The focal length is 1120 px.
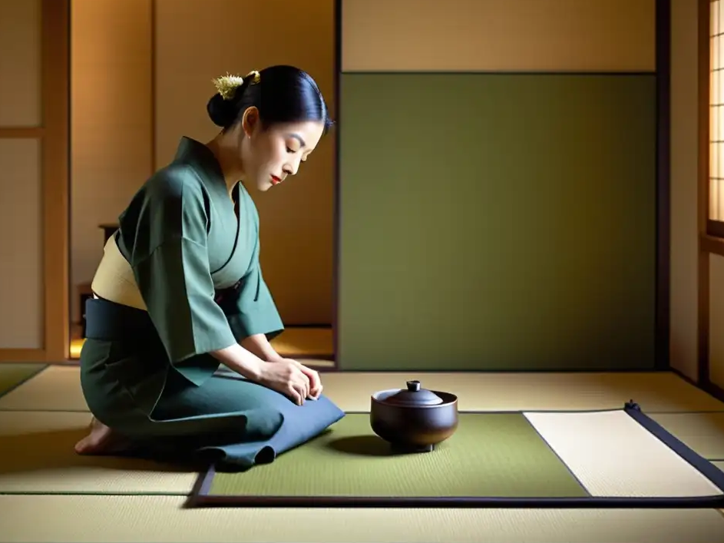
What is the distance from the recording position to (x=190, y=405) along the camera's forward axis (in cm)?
351

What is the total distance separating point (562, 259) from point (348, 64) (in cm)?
137

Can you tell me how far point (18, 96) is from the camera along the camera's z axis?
17.6ft

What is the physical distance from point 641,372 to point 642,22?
1.66m

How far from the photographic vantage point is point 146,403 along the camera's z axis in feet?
11.4

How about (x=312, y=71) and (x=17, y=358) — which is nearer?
(x=17, y=358)

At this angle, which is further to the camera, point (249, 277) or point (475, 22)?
point (475, 22)

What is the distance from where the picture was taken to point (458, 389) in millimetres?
4766

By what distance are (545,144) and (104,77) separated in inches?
107

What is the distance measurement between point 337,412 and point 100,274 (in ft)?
3.12

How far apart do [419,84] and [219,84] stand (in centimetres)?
183

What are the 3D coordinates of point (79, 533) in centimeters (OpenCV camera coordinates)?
(-71, 66, 281)

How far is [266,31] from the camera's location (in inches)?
255

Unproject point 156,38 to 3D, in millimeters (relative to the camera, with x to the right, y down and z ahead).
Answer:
(-1189, -1349, 6446)

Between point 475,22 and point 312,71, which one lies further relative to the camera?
point 312,71

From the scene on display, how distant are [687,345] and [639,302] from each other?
349 millimetres

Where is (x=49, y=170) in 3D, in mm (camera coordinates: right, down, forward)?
(-1503, -484, 5368)

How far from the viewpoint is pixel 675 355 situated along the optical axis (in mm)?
5300

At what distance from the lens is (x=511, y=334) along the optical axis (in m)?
5.33

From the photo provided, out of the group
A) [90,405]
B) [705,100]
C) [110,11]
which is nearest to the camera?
[90,405]

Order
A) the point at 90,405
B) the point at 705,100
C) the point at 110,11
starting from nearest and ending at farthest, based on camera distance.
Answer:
the point at 90,405, the point at 705,100, the point at 110,11

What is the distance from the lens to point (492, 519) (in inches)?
116

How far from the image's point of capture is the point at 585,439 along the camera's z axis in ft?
12.6
